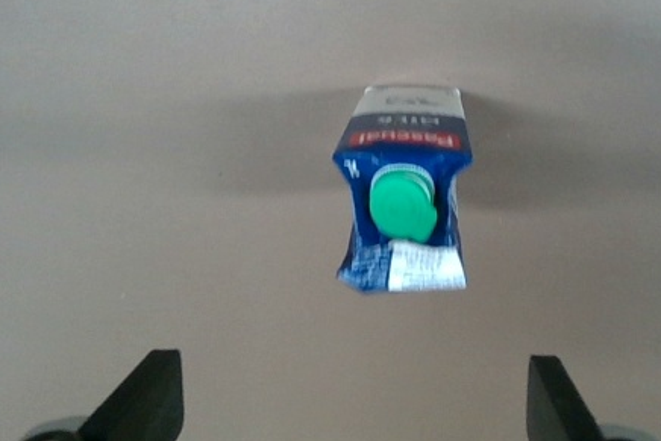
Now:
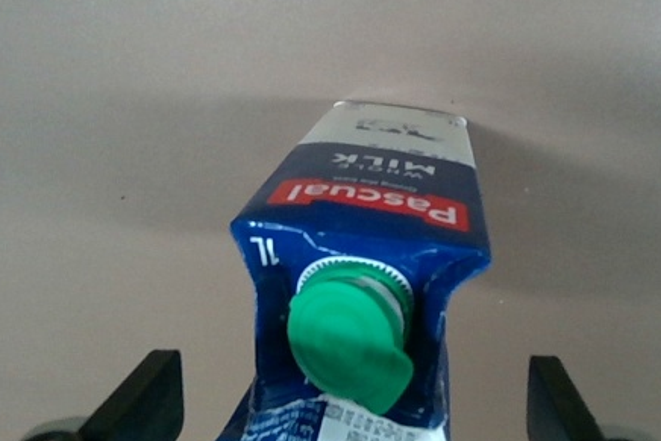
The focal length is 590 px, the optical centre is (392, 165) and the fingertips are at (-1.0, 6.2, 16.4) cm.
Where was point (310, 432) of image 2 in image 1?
[386, 263]
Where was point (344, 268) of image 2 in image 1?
[396, 172]
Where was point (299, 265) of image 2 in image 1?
[371, 173]
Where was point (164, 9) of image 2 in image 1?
[239, 37]
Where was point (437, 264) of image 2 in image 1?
[444, 166]
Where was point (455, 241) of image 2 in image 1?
[453, 153]
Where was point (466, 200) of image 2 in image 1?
[457, 133]
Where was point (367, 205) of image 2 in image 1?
[403, 141]
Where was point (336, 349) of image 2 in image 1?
[396, 212]
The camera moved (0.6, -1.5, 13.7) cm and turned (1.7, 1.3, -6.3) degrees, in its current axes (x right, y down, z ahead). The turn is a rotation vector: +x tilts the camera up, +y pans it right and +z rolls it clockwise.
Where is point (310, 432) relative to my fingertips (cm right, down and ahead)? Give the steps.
Same point in image 1: (386, 263)
Lens distortion: small
Without the rotation = (386, 263) rotated by (-1.7, -1.3, 6.3) degrees = (361, 279)
Shift in y = 279 - 432 = -153 px
Pixels from centre = 279 - 165 = 114 px
Depth = (focal length × move down - pixels from centre × move ahead) / shift = (590 × (-1.5) - 114 × 13.7) / (-153) = (-885 - 1561.8) / (-153) = -2446.8 / (-153) = 16.0 cm
Right of the camera = (x - centre x) × depth / focal length = (310 - 392) × 16.0 / 590 = -2.2 cm
Down from the camera = (y - centre y) × depth / focal length = (432 - 165) × 16.0 / 590 = 7.2 cm
Offset = (right, down, depth) - fingertips = (-2.2, 7.2, 16.0) - (-1.0, 6.2, 16.4) = (-1.2, 1.0, -0.4) cm
Between the fingers? yes
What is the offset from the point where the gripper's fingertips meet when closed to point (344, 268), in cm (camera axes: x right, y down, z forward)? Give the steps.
Same point in image 1: (396, 172)
Lens distortion: small
Without the rotation = (396, 172) rotated by (-1.7, -1.3, 6.3) degrees = (381, 189)
Shift in y = 189 - 268 = -79 px
Pixels from centre = 189 - 165 = 24 px
Depth = (focal length × move down - pixels from centre × move ahead) / shift = (590 × (-1.5) - 24 × 13.7) / (-79) = (-885 - 328.8) / (-79) = -1213.8 / (-79) = 15.4 cm
Right of the camera = (x - centre x) × depth / focal length = (344 - 392) × 15.4 / 590 = -1.3 cm
Down from the camera = (y - centre y) × depth / focal length = (268 - 165) × 15.4 / 590 = 2.7 cm
Offset = (right, down, depth) - fingertips = (-1.3, 2.7, 15.4) - (-1.0, 6.2, 16.4) = (-0.3, -3.5, -1.0) cm
Between the fingers? no
